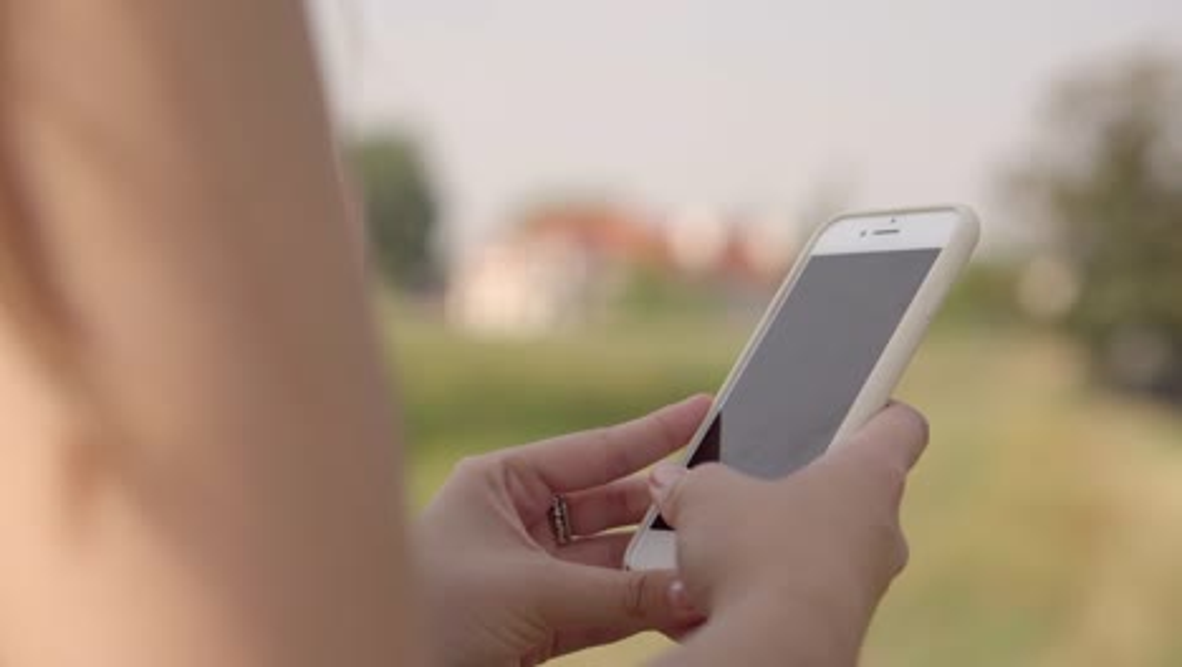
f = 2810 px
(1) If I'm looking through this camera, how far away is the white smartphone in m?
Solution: around 0.834 m
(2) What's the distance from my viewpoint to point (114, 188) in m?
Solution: around 0.575 m
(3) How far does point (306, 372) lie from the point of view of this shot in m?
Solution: around 0.586 m
